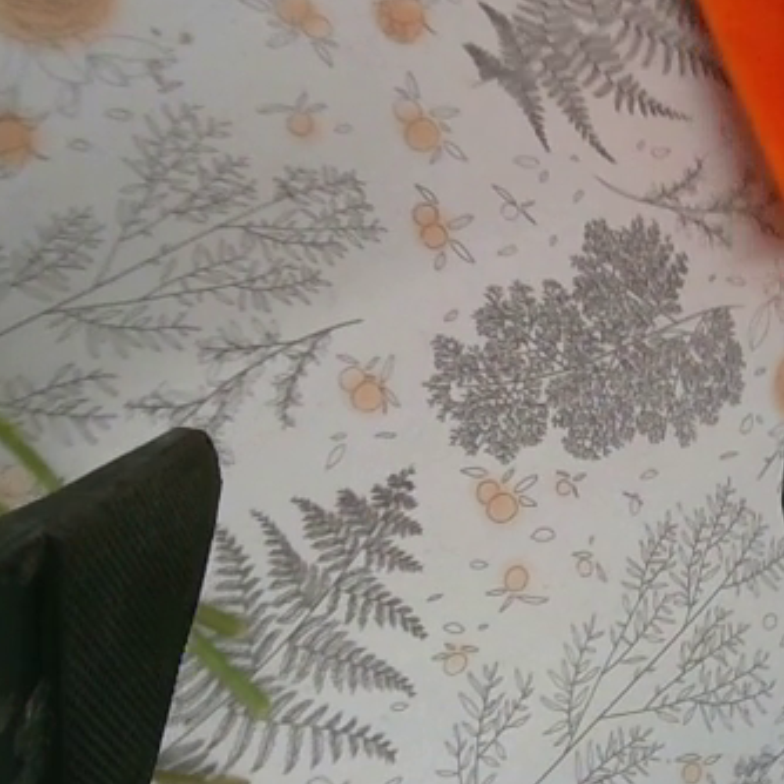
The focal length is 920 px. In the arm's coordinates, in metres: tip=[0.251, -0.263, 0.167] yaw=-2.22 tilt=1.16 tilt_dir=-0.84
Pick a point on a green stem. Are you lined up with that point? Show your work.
Green stem: pixel (36, 463)
Spot straight below the gripper: (306, 506)
Gap right in the picture ≈ -0.078 m
Gap up in the picture ≈ 0.009 m
Picture right, in the arm's axes = (cos(yaw), sin(yaw)) = (cos(-2.22), sin(-2.22)) = (-0.605, -0.797)
Picture up, in the arm's axes = (-sin(yaw), cos(yaw)) = (0.797, -0.605)
Move = gap right × picture right + gap up × picture up = -0.078 × (-0.605, -0.797) + 0.009 × (0.797, -0.605) = (0.054, 0.057) m
New position = tip + move = (0.251, -0.263) + (0.054, 0.057) = (0.305, -0.206) m
Distance to move = √(0.054² + 0.057²) = 0.079 m
Lined up (within 0.02 m)? 0.079 ≥ 0.02, so no
